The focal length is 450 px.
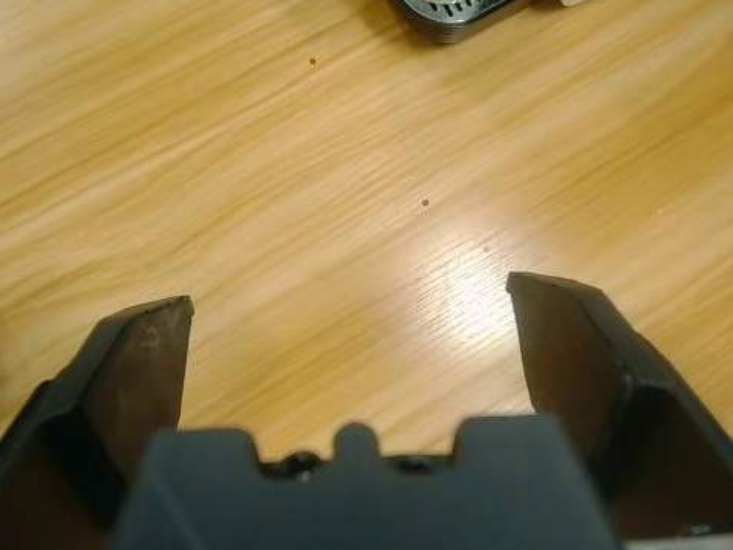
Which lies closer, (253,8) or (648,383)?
(648,383)

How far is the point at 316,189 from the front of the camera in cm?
25.5

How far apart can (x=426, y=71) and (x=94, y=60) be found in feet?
0.581

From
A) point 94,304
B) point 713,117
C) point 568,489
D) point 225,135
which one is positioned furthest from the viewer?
point 713,117

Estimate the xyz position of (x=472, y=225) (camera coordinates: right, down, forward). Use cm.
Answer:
(6.0, -2.8, 27.0)

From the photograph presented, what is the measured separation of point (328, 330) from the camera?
0.813 feet

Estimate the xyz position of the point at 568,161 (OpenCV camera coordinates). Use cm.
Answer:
(11.9, -6.6, 28.6)

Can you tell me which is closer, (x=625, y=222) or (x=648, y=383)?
(x=648, y=383)

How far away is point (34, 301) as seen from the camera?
222 mm

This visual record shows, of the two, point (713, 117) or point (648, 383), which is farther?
point (713, 117)

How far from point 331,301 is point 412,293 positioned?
46 mm

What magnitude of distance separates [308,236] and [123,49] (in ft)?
0.442

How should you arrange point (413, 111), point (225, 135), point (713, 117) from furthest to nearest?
point (713, 117)
point (413, 111)
point (225, 135)

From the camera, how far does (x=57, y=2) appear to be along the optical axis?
0.241 meters

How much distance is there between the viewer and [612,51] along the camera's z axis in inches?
11.78

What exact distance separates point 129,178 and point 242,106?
71 millimetres

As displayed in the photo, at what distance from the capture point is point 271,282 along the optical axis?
24.5 cm

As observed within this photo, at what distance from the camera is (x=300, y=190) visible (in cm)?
25.4

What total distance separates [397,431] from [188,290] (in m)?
0.137

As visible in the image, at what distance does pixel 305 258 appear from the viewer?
0.250 metres

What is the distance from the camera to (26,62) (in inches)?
9.25

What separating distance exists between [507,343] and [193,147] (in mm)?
205

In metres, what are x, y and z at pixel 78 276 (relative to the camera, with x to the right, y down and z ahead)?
(-0.147, 0.001, 0.227)
